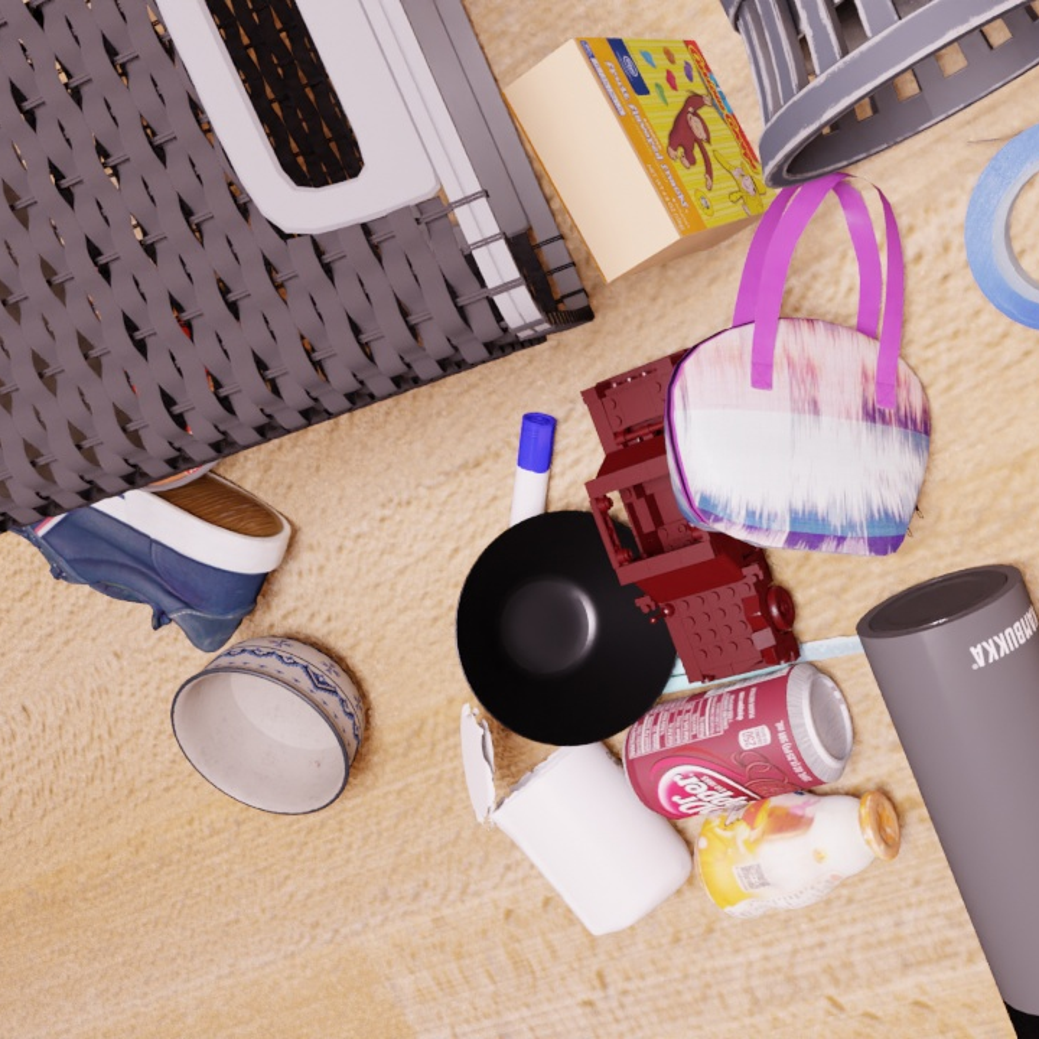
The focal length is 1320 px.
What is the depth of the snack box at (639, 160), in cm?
58.8
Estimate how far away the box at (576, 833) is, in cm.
75.2
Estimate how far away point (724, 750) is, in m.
0.67
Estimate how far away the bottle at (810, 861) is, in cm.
71.1
